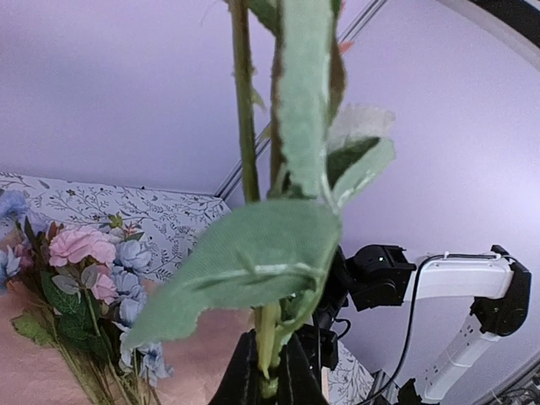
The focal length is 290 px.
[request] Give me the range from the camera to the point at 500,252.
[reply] Its depth is about 0.346 meters.
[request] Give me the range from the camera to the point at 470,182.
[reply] Its depth is about 0.592 meters.
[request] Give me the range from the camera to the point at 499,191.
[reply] Its depth is about 0.551 meters.
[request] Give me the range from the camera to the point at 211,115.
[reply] Its depth is about 0.667 meters.
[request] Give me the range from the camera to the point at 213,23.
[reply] Its depth is about 0.481 meters.
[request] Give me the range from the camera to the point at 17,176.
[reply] Its depth is about 0.382 meters.
